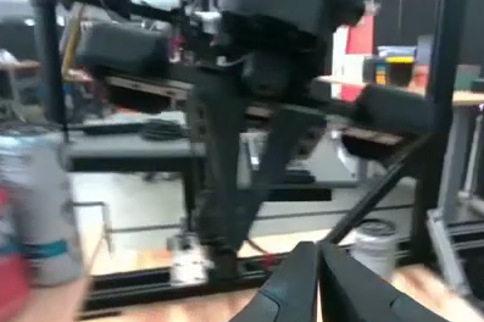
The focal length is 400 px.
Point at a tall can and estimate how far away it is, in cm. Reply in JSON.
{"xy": [29, 150], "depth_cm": 34.6}
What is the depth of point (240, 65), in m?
0.20
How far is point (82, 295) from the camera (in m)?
0.39
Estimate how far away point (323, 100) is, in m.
0.21
